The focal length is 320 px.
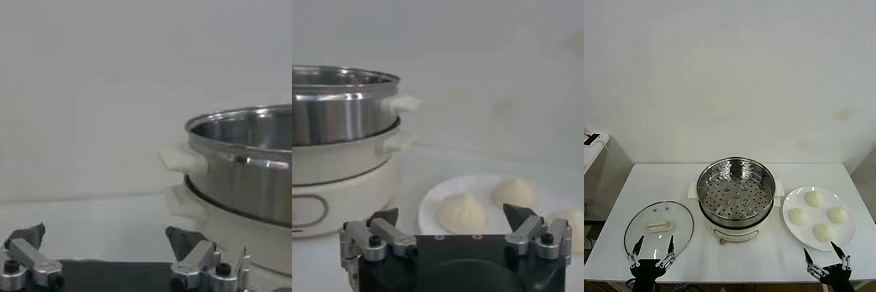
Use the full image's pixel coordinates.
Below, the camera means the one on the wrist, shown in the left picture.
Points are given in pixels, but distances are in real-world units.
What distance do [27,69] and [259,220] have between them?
55.5cm

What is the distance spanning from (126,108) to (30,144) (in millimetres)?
236

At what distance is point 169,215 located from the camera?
2.175 ft

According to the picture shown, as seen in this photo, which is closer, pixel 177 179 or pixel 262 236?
pixel 262 236

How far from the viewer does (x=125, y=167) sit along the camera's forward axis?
0.752 metres

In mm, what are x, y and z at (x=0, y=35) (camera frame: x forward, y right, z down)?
(652, -311, -237)

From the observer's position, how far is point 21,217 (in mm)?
667

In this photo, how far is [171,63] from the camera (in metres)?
0.699

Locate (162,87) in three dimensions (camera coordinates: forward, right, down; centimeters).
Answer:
(71.1, 3.3, -12.6)

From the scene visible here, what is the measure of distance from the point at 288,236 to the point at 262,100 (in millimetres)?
459

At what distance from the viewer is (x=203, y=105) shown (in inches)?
28.72

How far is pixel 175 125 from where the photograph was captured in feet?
2.415

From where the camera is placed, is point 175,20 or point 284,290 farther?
point 175,20

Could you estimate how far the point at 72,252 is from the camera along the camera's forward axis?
54.8 centimetres

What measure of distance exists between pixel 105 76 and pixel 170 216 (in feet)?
1.058

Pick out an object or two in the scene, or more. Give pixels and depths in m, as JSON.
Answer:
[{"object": "cream side handle", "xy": [180, 156], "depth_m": 0.401}]

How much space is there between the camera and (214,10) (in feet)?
2.228
